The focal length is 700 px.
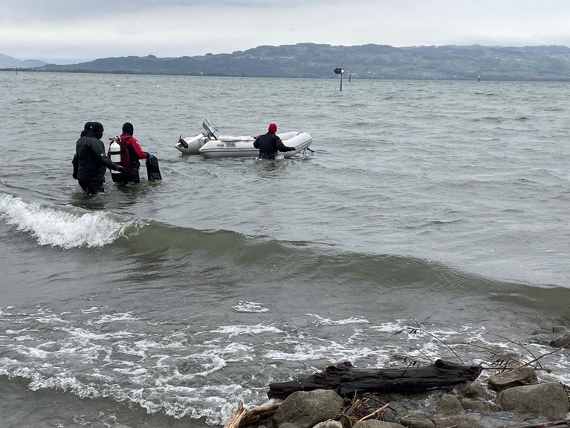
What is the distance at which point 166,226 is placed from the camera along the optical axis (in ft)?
32.0

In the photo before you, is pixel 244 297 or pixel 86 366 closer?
pixel 86 366

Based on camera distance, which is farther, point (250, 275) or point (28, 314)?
point (250, 275)

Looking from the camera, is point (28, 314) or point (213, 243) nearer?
point (28, 314)

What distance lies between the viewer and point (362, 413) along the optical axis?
14.2 ft

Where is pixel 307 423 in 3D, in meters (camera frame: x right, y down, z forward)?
(0.13, 1.25, 4.17)

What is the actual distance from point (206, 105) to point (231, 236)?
3316 cm

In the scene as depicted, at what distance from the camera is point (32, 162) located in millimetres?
16236

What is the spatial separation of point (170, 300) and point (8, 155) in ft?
39.8

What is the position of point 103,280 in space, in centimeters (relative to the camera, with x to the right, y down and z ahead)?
(-202, 73, 769)

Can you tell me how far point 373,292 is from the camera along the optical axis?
296 inches

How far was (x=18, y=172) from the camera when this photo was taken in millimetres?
14721

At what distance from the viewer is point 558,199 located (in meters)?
12.7

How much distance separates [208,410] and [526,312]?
3.66 metres

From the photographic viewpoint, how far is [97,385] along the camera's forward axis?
5.03 meters

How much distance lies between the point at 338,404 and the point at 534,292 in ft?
12.5

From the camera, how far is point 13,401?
479 centimetres

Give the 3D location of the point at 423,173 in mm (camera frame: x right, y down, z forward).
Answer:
(3070, -906, 15638)

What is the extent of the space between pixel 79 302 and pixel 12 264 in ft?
6.23

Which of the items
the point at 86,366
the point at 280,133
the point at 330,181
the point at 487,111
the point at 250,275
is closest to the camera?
the point at 86,366

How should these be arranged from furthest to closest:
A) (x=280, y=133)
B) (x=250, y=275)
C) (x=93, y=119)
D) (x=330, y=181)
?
(x=93, y=119) → (x=280, y=133) → (x=330, y=181) → (x=250, y=275)

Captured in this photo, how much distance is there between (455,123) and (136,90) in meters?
42.4

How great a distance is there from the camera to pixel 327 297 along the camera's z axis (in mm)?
7300
